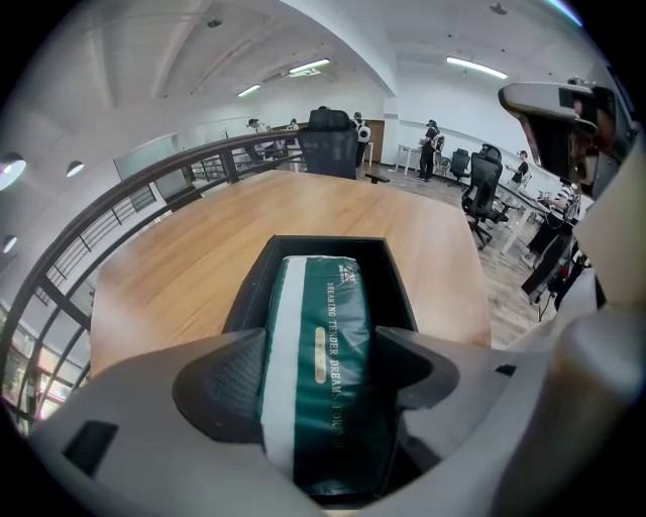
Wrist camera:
Query: closest to cam between pixel (396, 153) and pixel (330, 339)?
Result: The nearer to the camera, of pixel (396, 153) and pixel (330, 339), is pixel (330, 339).
Query: Estimate how far from the lens pixel (315, 279) is.
Result: The depth at pixel (315, 279) is 10.6 centimeters.
Query: How far is pixel (330, 339) away from pixel (216, 247)?
Result: The real-world distance between pixel (330, 339) and pixel (216, 247) is approximately 33.6 centimeters.
